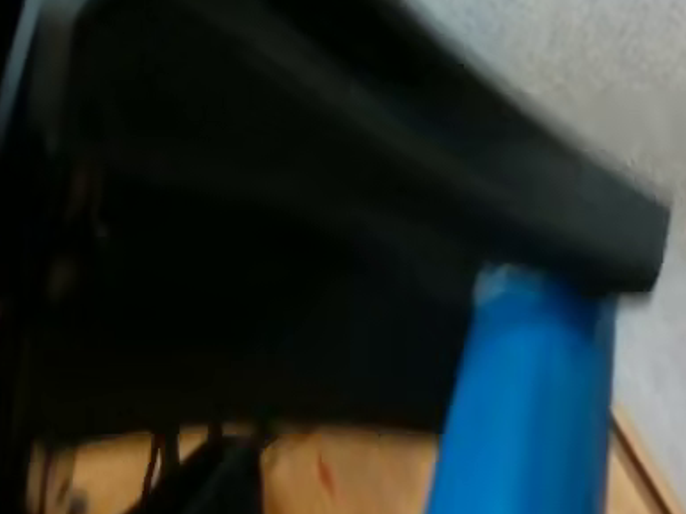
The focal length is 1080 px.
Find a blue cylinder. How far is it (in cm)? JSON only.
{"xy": [518, 498], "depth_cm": 10.2}
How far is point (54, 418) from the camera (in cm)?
14.8
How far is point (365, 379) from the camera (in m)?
0.143
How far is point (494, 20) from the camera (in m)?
0.514
